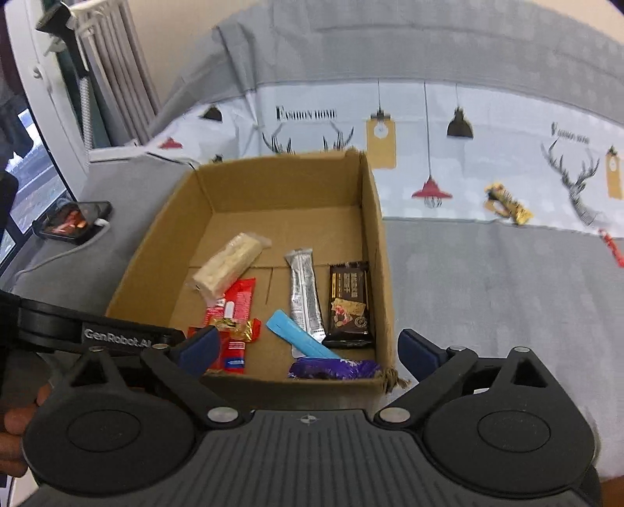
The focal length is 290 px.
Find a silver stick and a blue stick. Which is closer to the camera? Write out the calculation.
Silver stick: at (306, 296), depth ≈ 35.0 cm
Blue stick: at (298, 337), depth ≈ 30.7 cm
Comparison: 30.7 < 35.0
Closer to the camera: blue stick
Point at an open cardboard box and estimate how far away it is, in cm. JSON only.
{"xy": [376, 234], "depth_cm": 29.1}
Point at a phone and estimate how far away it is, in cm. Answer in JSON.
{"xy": [72, 222], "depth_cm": 30.7}
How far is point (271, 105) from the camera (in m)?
0.549
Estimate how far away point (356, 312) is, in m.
0.318
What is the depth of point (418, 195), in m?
0.513
